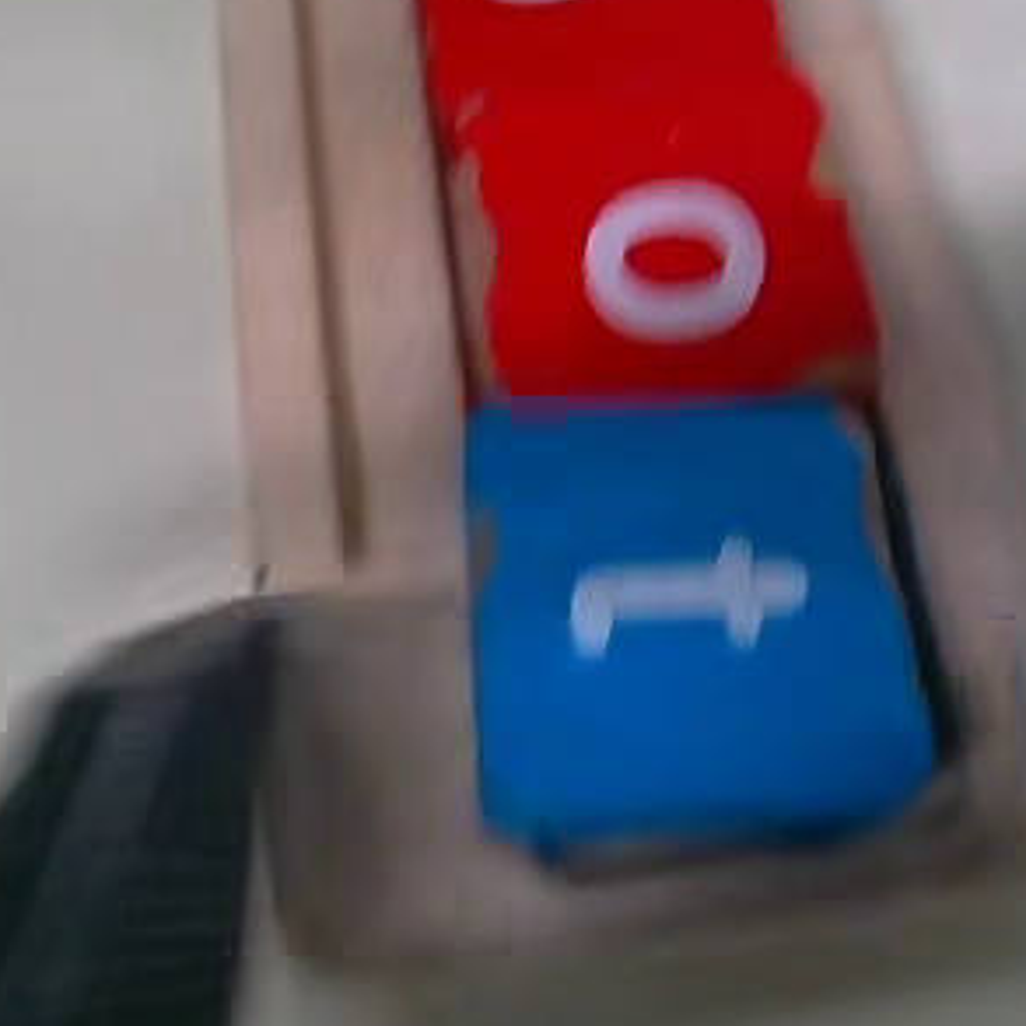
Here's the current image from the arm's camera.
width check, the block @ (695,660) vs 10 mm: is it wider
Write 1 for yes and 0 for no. 1
